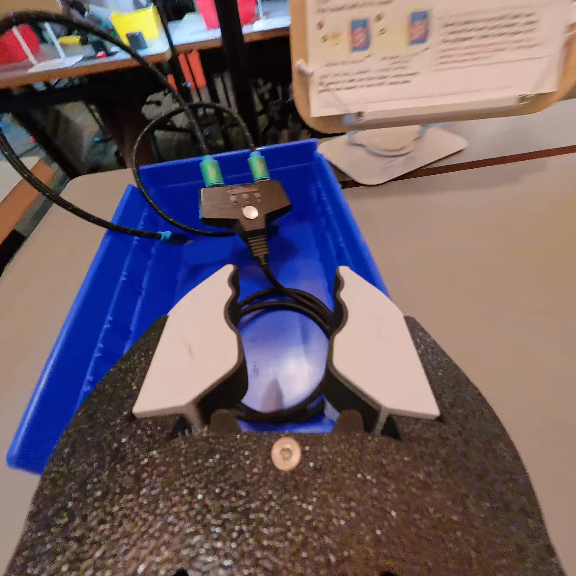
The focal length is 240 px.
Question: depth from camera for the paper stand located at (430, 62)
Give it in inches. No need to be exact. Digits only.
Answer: 11

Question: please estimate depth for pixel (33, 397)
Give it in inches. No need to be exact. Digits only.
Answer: 5

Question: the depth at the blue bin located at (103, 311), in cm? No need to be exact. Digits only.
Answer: 19

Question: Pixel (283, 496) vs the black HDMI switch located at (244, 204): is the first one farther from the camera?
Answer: No.

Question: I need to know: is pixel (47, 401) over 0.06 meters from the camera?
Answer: Yes.

